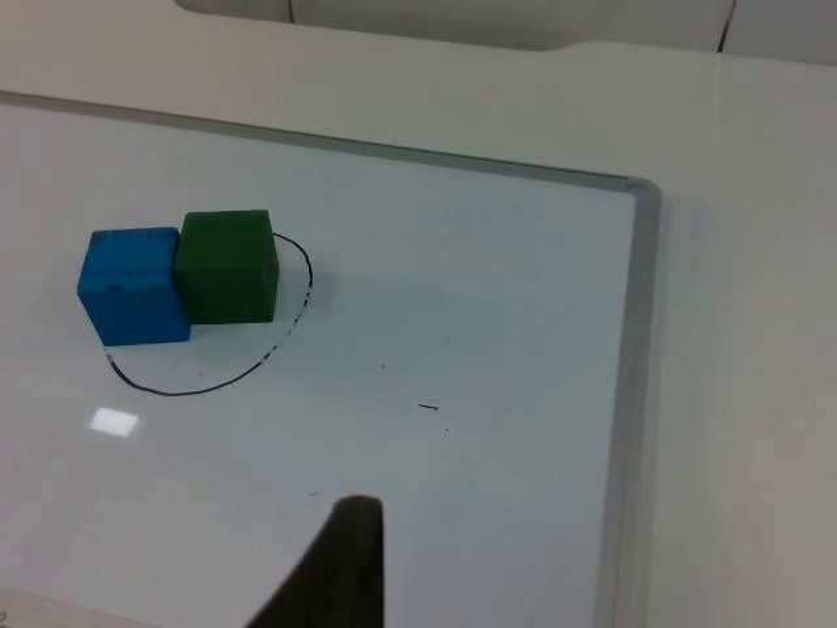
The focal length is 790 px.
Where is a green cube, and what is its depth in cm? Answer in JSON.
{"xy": [225, 261], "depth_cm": 45.1}
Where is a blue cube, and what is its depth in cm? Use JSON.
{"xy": [128, 295], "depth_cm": 44.0}
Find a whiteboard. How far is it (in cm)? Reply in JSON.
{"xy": [480, 293], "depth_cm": 50.1}
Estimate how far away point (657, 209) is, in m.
0.551
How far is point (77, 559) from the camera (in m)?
0.389
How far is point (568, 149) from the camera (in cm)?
60.0
